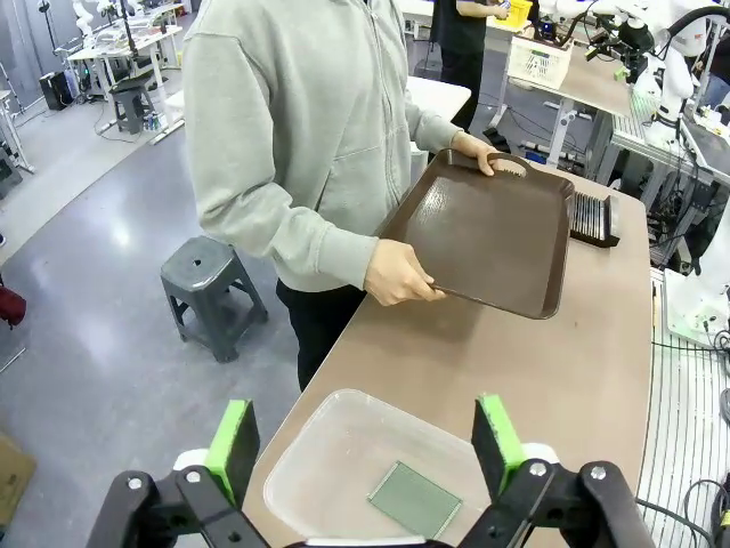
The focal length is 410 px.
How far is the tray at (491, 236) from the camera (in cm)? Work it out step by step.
Actual size ≈ 29.2 cm
Edges: (402, 202), (566, 250)
Size in the image = √((566 − 402)² + (250 − 202)²) = 171 px
Depth = focal length × actual size / size in the image = 410 × 29.2 / 171 = 70.0 cm
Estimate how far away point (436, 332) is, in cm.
74.1
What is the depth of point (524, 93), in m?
3.592
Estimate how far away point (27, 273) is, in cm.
203.0
